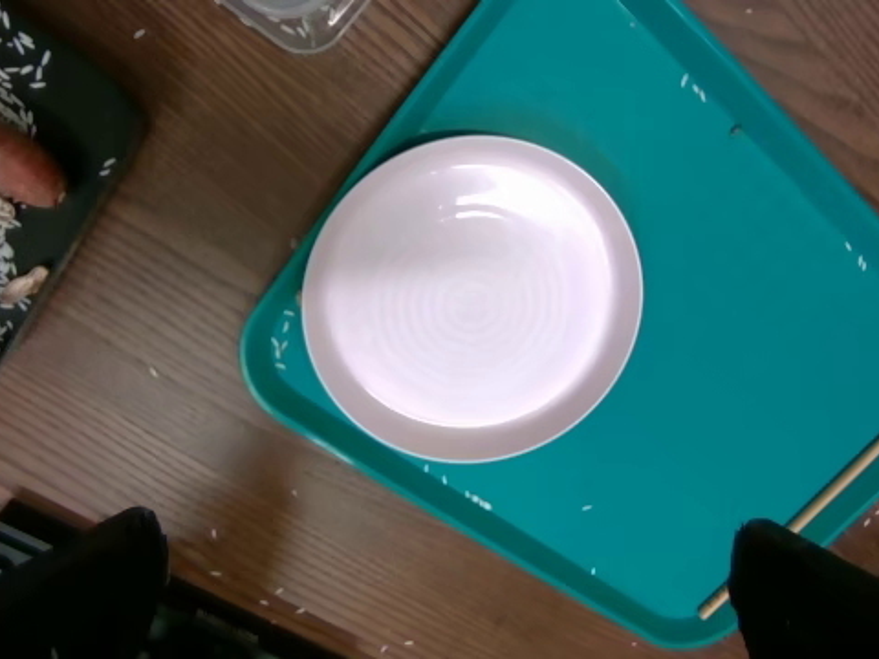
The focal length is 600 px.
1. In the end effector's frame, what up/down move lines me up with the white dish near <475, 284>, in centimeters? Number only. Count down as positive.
5.2
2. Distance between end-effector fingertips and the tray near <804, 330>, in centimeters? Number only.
36.1
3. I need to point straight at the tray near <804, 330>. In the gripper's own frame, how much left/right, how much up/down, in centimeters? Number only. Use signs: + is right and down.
[22.4, 9.2]
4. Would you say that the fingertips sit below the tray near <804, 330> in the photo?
yes
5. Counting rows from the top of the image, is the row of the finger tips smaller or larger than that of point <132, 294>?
larger
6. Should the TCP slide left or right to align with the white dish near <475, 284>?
right
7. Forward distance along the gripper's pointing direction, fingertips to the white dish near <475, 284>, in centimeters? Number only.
24.3
